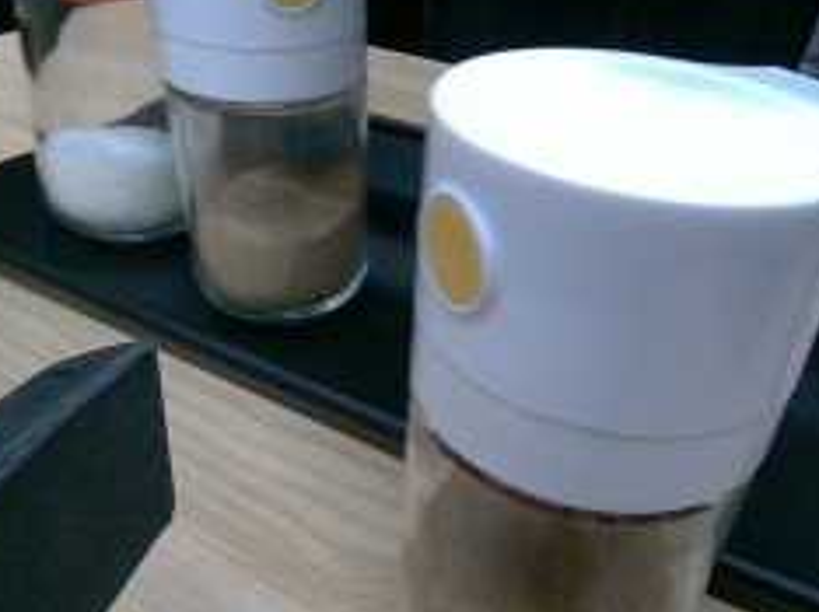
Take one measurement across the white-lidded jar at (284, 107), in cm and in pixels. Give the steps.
True size ≈ 5.4 cm
Endpoints: (173, 109), (362, 106)
Size in the image = sqrt((362 - 173)^2 + (109 - 106)^2) = 189 px
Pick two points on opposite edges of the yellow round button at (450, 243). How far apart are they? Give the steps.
True size ≈ 1.4 cm
Endpoints: (437, 201), (470, 301)
Size in the image = sqrt((470 - 437)^2 + (301 - 201)^2) = 105 px
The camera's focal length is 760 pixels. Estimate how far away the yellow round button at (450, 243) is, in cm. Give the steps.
Depth = focal length * true size / size in the image = 760 * 1.4 / 105 = 10.1 cm
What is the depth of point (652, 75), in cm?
11.8
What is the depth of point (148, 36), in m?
0.256
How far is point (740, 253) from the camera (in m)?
0.085
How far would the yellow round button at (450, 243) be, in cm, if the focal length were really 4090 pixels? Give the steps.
Depth = focal length * true size / size in the image = 4090 * 1.4 / 105 = 54.5 cm
